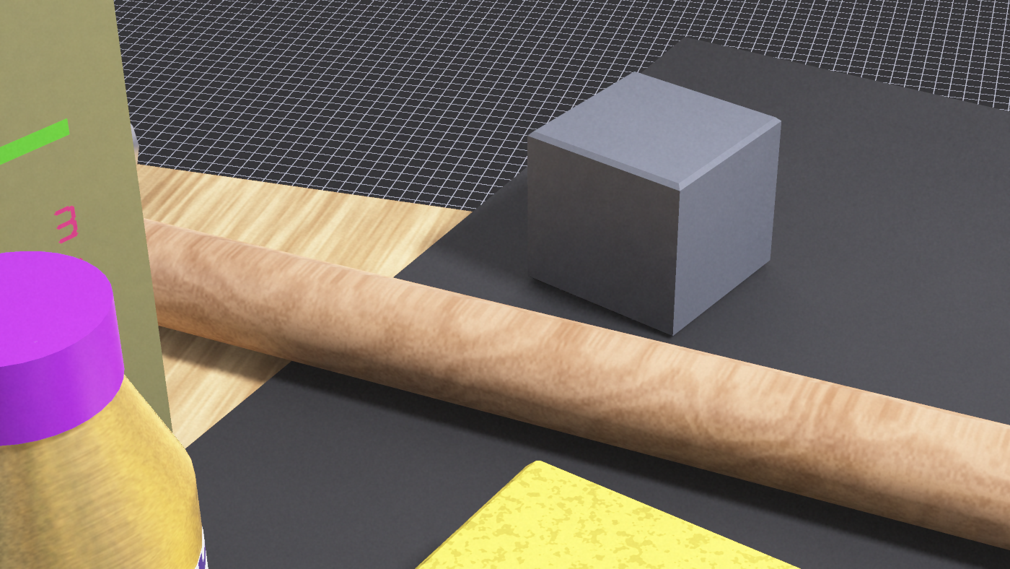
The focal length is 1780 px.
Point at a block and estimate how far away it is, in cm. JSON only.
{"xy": [651, 200], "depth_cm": 42.3}
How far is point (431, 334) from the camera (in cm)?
40.3
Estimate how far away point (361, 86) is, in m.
2.560
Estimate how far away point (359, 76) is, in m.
2.586
